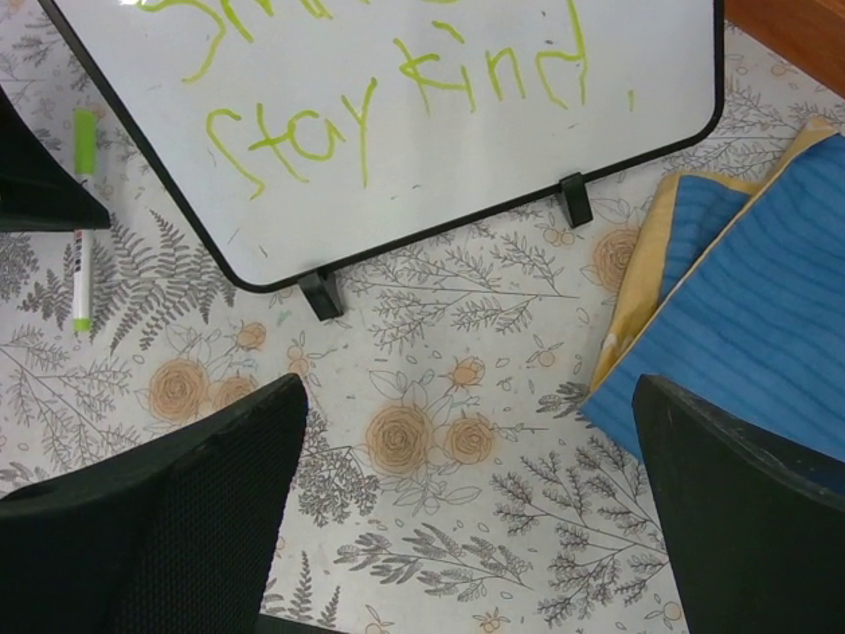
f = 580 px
From the fingertips, the distance to the marker at pixel (83,117) comes to 43.1 cm.
In the photo, the board at pixel (345,117) is found to the left of the gripper.
Measured from the camera, the board at pixel (345,117) is 29.0 cm away.
